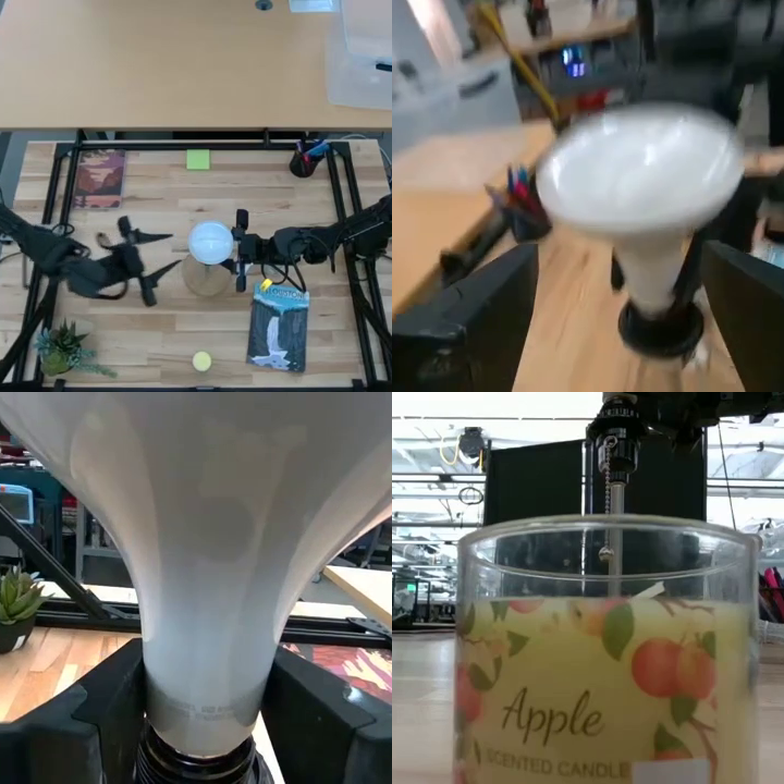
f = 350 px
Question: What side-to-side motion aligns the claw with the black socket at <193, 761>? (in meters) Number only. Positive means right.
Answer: -0.004

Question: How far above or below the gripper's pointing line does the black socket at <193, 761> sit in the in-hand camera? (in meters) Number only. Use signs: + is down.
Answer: +0.018

